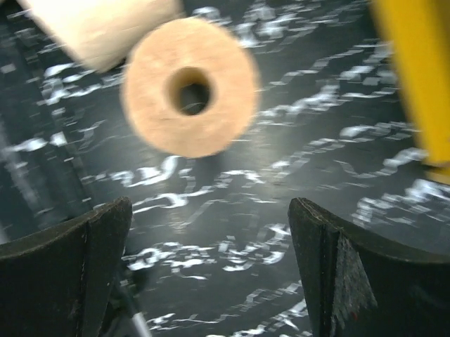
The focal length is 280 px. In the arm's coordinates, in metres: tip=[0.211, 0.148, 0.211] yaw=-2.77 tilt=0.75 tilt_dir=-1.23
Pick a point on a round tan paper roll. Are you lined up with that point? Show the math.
Round tan paper roll: pixel (190, 50)
Going straight down, the gripper lands at: (209, 164)
Gap right in the picture ≈ -0.016 m
Gap up in the picture ≈ 0.104 m
Picture right, in the arm's axes = (cos(yaw), sin(yaw)) = (cos(-2.77), sin(-2.77)) = (-0.932, -0.363)
Picture up, in the arm's axes = (-sin(yaw), cos(yaw)) = (0.363, -0.932)
Move = gap right × picture right + gap up × picture up = -0.016 × (-0.932, -0.363) + 0.104 × (0.363, -0.932) = (0.053, -0.091) m
Goal = tip + move = (0.211, 0.148) + (0.053, -0.091) = (0.264, 0.057) m
Length of the move = √(0.053² + (-0.091)²) = 0.105 m
Lined up (within 0.02 m)? 0.105 ≥ 0.02, so no
